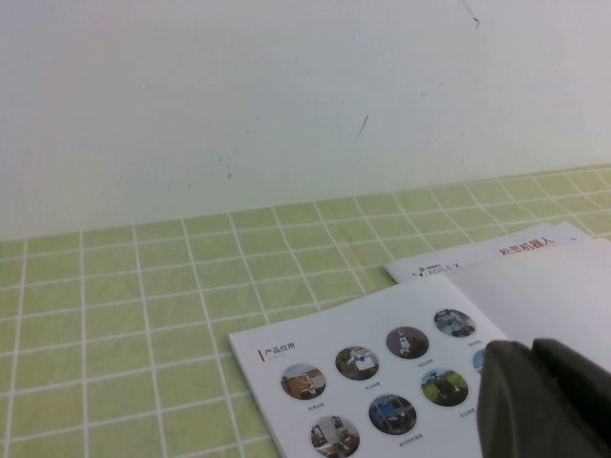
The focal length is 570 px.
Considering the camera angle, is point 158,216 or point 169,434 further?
point 158,216

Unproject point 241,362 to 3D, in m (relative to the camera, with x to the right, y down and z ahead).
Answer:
(-0.048, 0.098, 0.453)

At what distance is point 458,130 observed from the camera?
2.213 ft

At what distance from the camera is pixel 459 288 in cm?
55.0

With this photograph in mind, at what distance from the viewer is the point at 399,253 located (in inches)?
23.45

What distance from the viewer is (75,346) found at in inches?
18.02

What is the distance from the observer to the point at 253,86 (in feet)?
1.819

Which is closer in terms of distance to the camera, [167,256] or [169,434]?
[169,434]

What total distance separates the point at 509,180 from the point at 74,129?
52.0 cm

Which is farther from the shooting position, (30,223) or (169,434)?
(30,223)

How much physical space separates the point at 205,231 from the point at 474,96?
33.5 cm

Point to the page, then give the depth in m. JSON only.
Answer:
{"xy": [372, 383], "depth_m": 0.447}

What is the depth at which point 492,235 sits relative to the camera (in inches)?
25.08

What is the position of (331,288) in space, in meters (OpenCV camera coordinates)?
(0.027, 0.048, 0.539)

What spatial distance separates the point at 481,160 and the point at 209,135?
34.5 centimetres

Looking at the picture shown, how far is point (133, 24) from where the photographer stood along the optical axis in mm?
485

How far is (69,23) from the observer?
1.535 ft

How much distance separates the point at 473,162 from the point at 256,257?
0.313 meters
